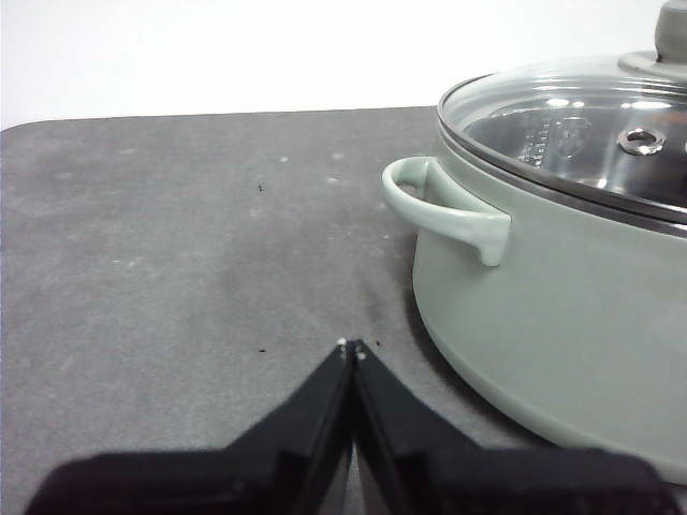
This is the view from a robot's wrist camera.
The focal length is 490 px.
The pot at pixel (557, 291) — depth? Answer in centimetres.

18.7 centimetres

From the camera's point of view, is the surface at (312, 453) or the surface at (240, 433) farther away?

the surface at (240, 433)

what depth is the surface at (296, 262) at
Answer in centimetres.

39.0 centimetres

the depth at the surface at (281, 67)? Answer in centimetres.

71.5 centimetres

